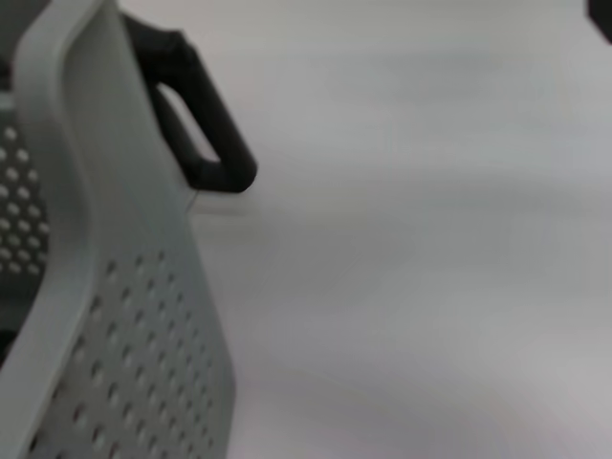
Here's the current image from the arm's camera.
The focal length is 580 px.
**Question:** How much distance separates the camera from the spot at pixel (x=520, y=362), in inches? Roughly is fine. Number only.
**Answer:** 10

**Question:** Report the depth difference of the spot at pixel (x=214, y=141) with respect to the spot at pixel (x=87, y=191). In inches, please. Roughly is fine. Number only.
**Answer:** 7

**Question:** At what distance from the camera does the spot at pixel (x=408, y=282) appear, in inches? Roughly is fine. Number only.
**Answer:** 11

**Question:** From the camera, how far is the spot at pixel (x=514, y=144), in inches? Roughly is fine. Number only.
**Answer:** 14

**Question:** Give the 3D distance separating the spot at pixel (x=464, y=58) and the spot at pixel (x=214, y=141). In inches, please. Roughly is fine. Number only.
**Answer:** 9

